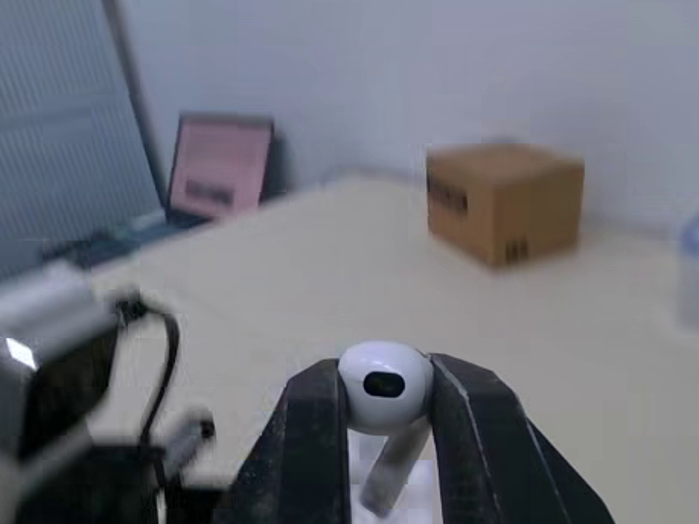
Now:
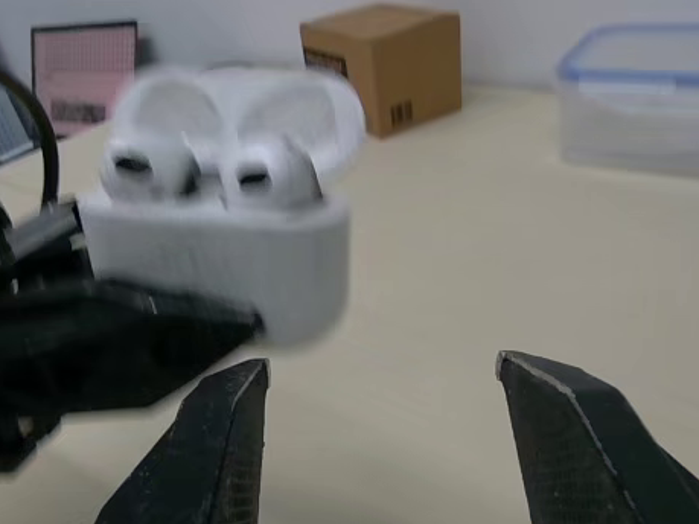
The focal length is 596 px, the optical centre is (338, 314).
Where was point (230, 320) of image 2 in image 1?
moved
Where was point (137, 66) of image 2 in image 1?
[269, 158]
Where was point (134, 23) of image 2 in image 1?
[271, 121]
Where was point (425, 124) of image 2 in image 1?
[539, 262]
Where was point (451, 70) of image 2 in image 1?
[570, 215]
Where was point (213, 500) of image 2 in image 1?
on the gripper
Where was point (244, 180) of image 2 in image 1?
moved
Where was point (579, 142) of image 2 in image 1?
[698, 312]
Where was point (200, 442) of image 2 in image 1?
on the gripper
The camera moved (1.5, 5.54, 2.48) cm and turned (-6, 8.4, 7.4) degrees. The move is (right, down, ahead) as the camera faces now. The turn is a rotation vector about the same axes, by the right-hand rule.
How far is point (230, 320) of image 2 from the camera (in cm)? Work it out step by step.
Match in image 1: it moved, so can't triangulate
Estimated depth ≈ 12.4 cm
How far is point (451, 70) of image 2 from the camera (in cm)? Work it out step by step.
Match in image 1: (570, 215)
Lens distortion: small
Corrected for the turn = (570, 215) rotated by (6, -8.4, -7.4) degrees = (461, 132)
Shift in y = 132 − 70 = 62 px
Pixels from centre = 132 − 314 = -182 px
Depth = (focal length × move down − pixels from centre × move ahead) / shift = (596 × 5.54 − (-182) × 2.48) / 62 = (3301.84 − (-451.36)) / 62 = 3753.2 / 62 = 60.5 cm
